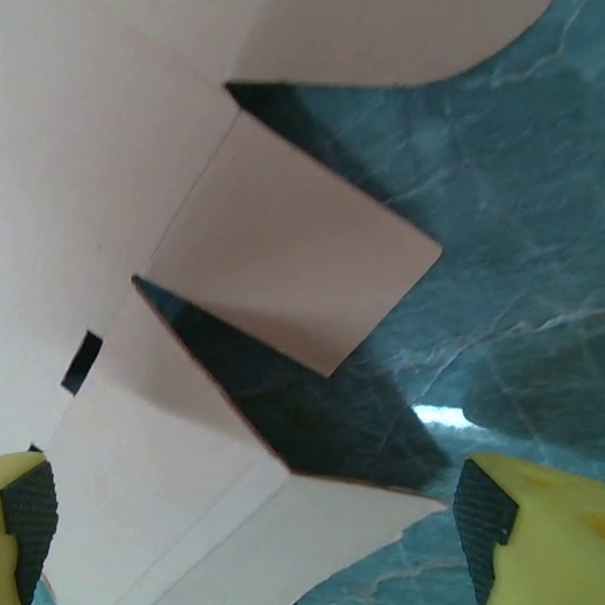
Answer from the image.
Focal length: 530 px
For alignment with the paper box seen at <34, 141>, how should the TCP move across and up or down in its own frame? 47 mm to the left; 50 mm up
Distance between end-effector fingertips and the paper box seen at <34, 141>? 82 mm
